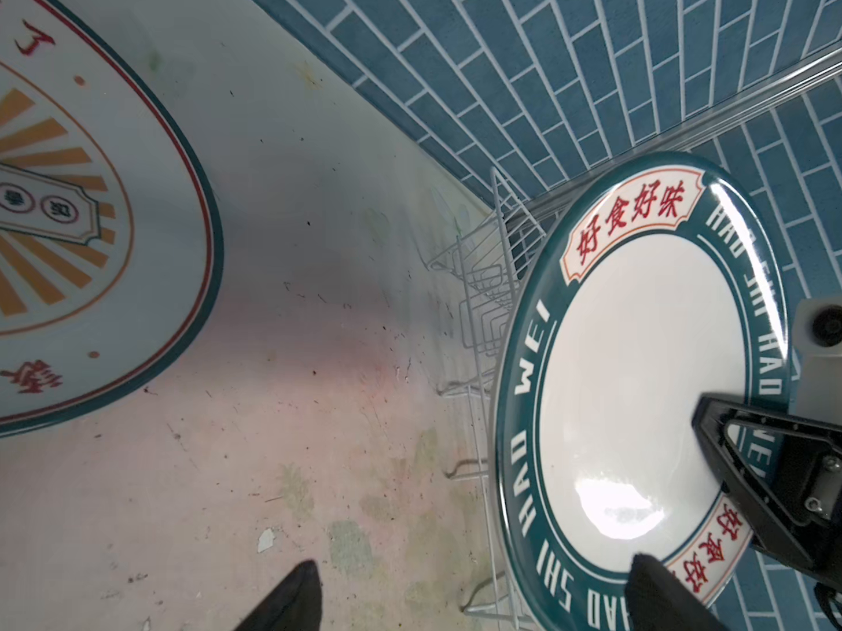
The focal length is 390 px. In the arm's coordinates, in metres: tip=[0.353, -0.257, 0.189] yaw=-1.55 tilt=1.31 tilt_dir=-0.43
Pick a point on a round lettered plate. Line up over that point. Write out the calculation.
Round lettered plate: at (649, 320)
Where the gripper would land: (123, 603)
Offset right in the picture ≈ 0.054 m
Offset up in the picture ≈ 0.085 m
Picture right, in the arm's axes = (cos(yaw), sin(yaw)) = (cos(-1.55), sin(-1.55)) = (0.021, -1.000)
Picture up, in the arm's axes = (-sin(yaw), cos(yaw)) = (1.000, 0.021)
Move = offset right × picture right + offset up × picture up = 0.054 × (0.021, -1.000) + 0.085 × (1.000, 0.021) = (0.086, -0.052) m
New position = tip + move = (0.353, -0.257) + (0.086, -0.052) = (0.439, -0.309) m
Distance to move = √(0.086² + (-0.052)²) = 0.100 m
Lined up before moving (within 0.02 m)? 0.100 ≥ 0.02, so no
